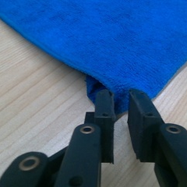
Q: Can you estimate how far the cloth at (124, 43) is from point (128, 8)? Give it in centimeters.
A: ~5.2 centimeters
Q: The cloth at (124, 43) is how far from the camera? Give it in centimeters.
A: ~13.6 centimeters
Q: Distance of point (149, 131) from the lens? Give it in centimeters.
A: ~7.2 centimeters
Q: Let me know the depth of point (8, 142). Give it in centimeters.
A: ~11.5 centimeters
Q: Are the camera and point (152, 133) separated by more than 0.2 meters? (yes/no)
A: no
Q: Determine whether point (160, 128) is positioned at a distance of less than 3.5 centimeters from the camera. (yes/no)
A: no
